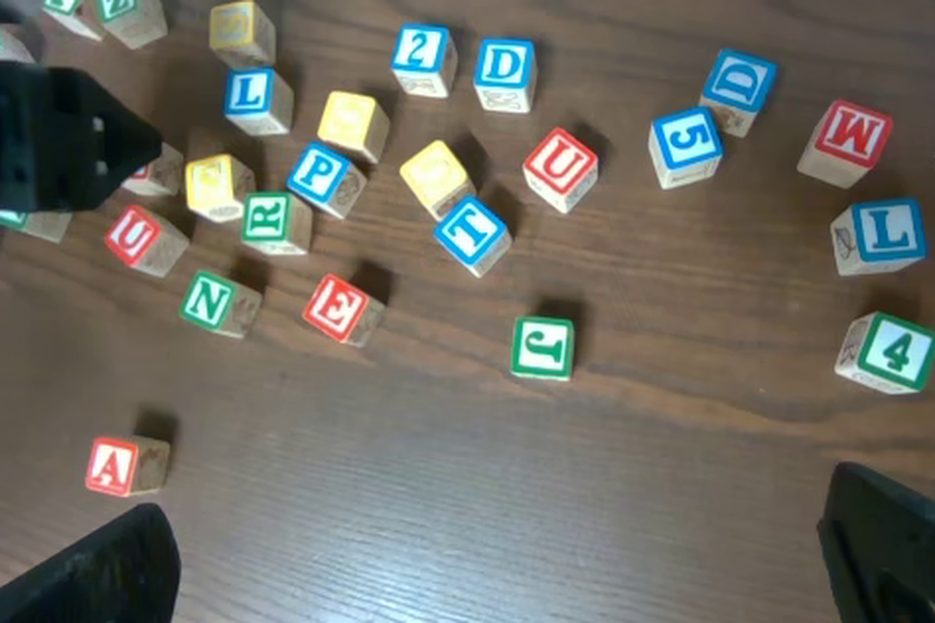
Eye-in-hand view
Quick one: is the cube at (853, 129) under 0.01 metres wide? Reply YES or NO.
NO
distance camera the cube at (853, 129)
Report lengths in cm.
Maybe 32.1 centimetres.
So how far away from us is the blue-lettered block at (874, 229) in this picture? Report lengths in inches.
The blue-lettered block at (874, 229) sits about 12.2 inches away.
